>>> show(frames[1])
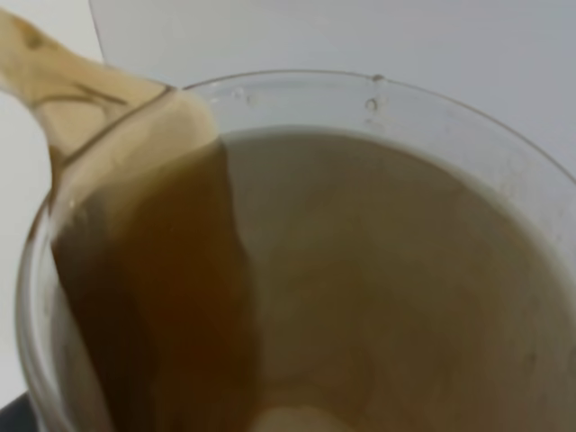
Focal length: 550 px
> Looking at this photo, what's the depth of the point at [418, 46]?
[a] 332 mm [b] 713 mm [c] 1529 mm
[a] 332 mm
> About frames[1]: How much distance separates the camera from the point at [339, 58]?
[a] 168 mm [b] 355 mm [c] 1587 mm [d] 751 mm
[b] 355 mm
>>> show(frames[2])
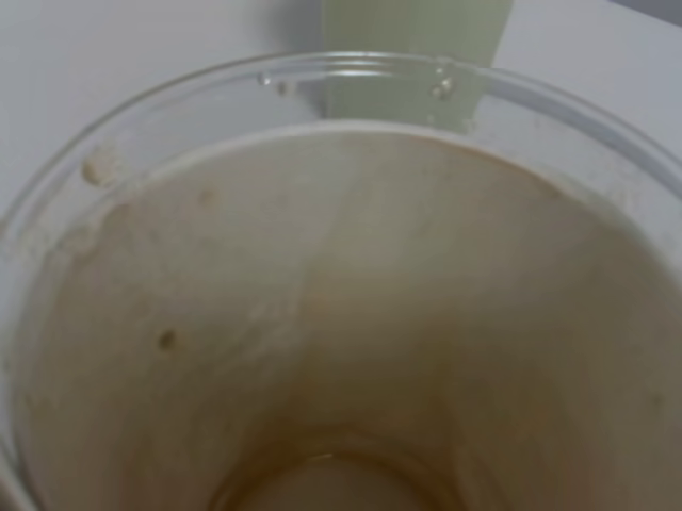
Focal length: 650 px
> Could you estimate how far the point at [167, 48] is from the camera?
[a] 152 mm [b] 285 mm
[b] 285 mm
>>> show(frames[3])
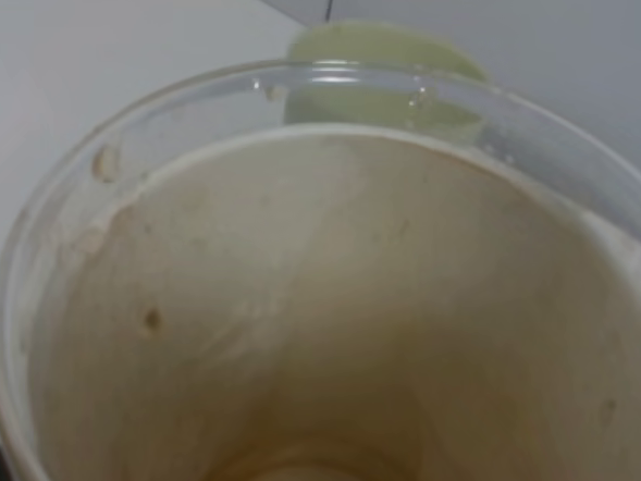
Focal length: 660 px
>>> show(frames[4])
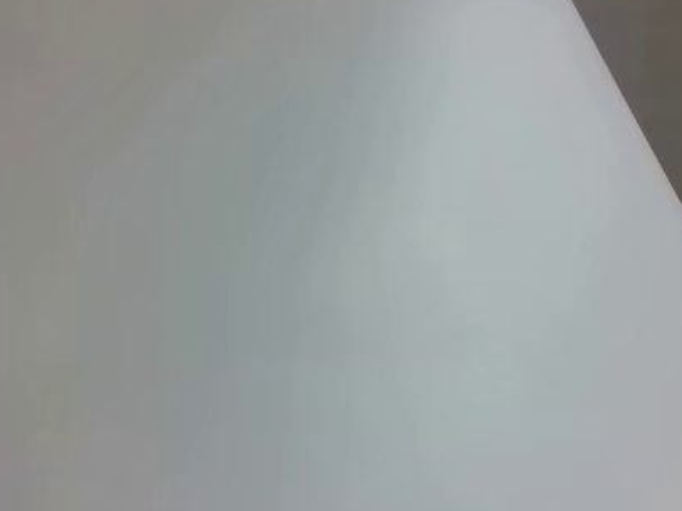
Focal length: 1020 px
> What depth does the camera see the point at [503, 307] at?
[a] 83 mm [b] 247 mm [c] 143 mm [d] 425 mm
[d] 425 mm
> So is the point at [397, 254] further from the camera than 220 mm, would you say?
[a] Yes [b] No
[a] Yes
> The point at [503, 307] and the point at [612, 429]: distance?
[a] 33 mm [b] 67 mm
[b] 67 mm
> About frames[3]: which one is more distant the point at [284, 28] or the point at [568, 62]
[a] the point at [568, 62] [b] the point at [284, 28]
[b] the point at [284, 28]
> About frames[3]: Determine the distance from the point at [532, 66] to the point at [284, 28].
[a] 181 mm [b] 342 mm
[a] 181 mm
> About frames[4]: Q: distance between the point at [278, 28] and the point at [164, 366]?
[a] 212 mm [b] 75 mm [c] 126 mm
[a] 212 mm
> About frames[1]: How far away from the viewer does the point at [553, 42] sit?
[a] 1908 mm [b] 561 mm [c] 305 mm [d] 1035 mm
[c] 305 mm
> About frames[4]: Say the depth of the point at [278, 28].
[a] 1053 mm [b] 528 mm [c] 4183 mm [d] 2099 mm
[b] 528 mm
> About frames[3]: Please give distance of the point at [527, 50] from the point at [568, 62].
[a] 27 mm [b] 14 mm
[a] 27 mm
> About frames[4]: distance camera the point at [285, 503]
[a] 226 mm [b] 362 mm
[b] 362 mm
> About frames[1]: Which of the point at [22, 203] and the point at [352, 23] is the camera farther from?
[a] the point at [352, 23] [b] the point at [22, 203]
[a] the point at [352, 23]
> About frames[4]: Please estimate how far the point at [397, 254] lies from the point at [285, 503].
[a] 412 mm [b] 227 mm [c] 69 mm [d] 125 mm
[d] 125 mm
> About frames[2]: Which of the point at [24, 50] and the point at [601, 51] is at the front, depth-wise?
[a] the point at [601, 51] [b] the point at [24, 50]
[b] the point at [24, 50]
